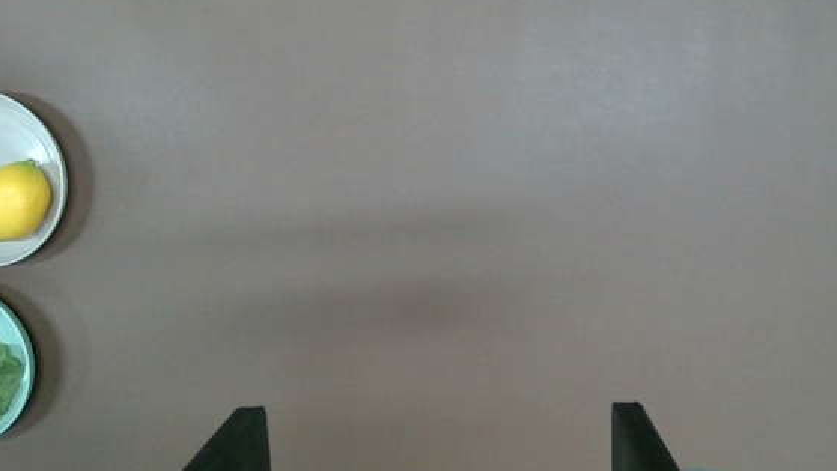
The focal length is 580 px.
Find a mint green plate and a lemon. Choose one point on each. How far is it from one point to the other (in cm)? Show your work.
Mint green plate: at (11, 331), depth ≈ 65.2 cm
Lemon: at (23, 193), depth ≈ 61.4 cm
Gap across the image ≈ 16.2 cm
Depth gap = 65.2 - 61.4 = 3.8 cm
Distance = √(gap across the image² + depth gap²) = √(16.2² + 3.8²) = 16.6 cm
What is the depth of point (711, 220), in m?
0.615
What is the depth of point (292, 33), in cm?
62.4
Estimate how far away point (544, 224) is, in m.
0.626
